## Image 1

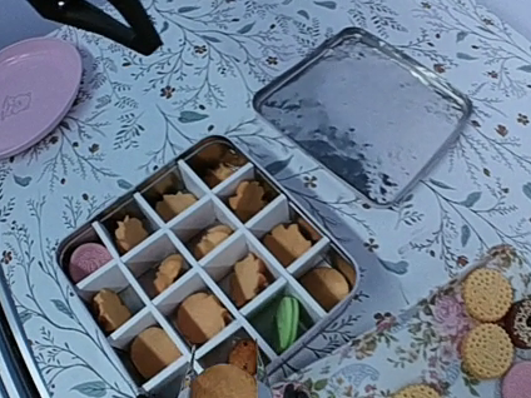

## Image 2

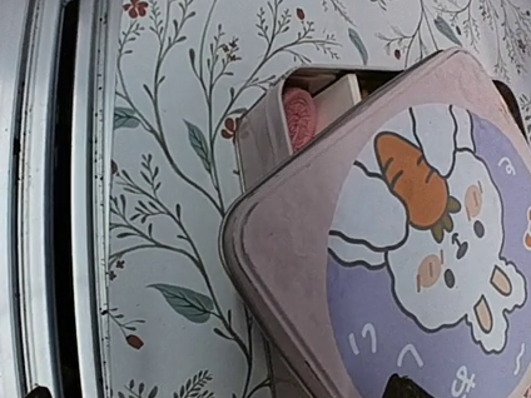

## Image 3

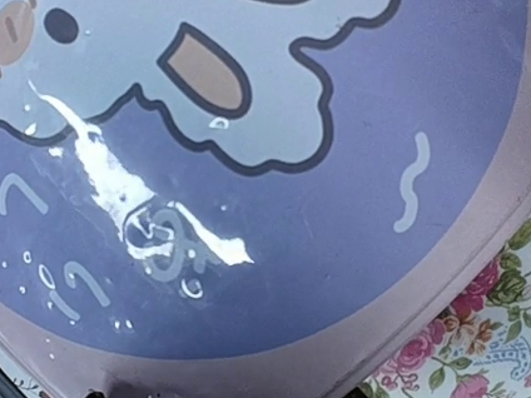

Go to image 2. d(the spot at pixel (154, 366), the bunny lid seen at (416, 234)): 0.137 meters
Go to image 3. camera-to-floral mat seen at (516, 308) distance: 0.130 meters
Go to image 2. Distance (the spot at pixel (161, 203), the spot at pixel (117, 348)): 0.075 meters
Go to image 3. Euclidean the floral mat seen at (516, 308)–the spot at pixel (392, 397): 0.054 meters
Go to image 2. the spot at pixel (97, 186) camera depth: 0.197 meters
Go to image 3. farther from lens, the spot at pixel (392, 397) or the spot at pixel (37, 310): The spot at pixel (392, 397)
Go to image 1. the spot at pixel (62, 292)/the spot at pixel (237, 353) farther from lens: The spot at pixel (62, 292)
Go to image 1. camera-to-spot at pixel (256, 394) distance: 0.100 meters
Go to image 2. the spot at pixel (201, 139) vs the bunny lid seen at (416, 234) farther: The spot at pixel (201, 139)
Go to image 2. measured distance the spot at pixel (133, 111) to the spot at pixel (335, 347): 0.148 meters
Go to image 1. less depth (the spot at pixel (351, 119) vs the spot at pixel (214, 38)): The spot at pixel (351, 119)
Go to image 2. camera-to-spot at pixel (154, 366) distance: 0.193 meters
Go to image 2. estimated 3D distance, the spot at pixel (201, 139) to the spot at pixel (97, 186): 0.059 meters
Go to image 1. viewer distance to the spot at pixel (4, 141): 0.437 meters
